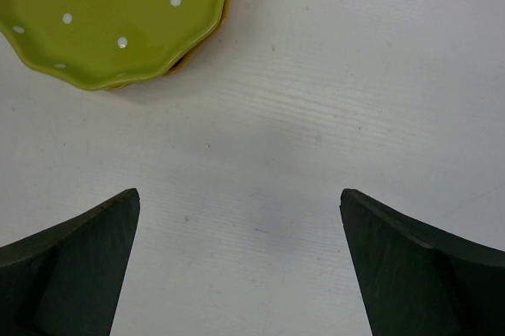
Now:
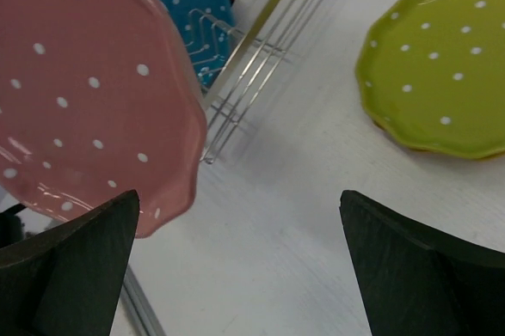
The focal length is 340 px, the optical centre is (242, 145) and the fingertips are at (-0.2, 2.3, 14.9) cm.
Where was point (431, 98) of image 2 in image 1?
[97, 20]
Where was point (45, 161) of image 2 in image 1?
out of view
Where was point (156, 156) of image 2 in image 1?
out of view
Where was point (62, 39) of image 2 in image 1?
out of view
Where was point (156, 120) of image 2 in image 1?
out of view
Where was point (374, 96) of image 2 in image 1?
[33, 43]
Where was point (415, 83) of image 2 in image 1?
[73, 9]
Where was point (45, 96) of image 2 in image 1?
out of view
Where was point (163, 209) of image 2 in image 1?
out of view
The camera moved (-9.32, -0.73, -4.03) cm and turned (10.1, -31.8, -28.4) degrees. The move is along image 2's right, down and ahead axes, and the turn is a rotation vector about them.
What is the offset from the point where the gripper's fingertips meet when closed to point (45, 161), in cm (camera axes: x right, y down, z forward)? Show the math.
Match in image 1: out of view, so can't triangulate
Depth by eye ≈ 23.3 cm
Right of the camera ≈ -13.7 cm
Down from the camera ≈ 1.1 cm
Offset = (right, down, depth) - fingertips = (-13.7, 1.1, 23.3) - (-0.2, 2.3, 14.9) = (-13.5, -1.2, 8.4) cm
Between the fingers? no
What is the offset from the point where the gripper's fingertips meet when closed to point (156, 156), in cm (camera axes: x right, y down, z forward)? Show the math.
Match in image 1: out of view, so can't triangulate
Depth by eye ≈ 19.4 cm
Right of the camera = (x - centre x) × depth / focal length = (156 - 242) × 19.4 / 340 = -4.9 cm
Down from the camera = (y - centre y) × depth / focal length = (156 - 145) × 19.4 / 340 = 0.6 cm
Offset = (right, down, depth) - fingertips = (-4.9, 0.6, 19.4) - (-0.2, 2.3, 14.9) = (-4.7, -1.7, 4.5) cm
Between the fingers? no
